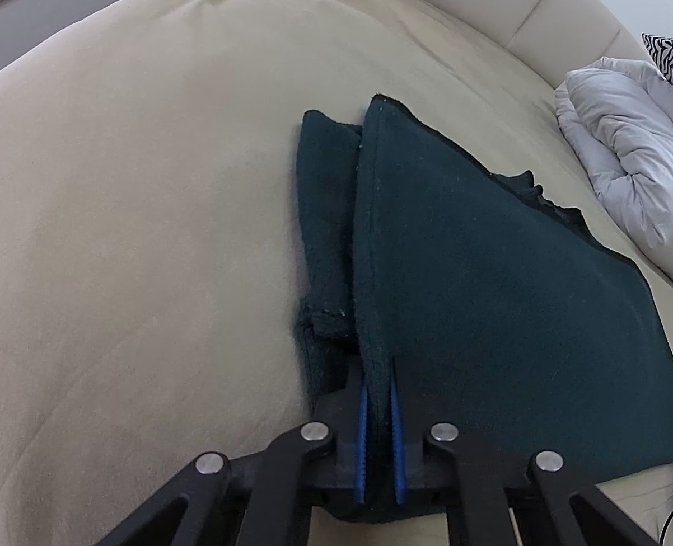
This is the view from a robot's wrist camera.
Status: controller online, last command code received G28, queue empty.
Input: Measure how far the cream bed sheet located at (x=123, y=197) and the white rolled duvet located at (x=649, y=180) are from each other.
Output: 72.2 cm
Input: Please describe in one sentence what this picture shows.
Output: A black gripper with blue inner pads holds the edge of a folded dark teal cloth item on a beige bed, with a bunched white duvet in the upper right.
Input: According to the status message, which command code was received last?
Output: G28
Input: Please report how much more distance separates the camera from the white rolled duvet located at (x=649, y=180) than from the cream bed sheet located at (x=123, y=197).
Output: 27.6 cm
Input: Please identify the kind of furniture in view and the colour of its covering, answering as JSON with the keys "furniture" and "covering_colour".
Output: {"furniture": "bed", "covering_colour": "beige"}
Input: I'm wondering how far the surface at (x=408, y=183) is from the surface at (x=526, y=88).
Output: 101.6 cm
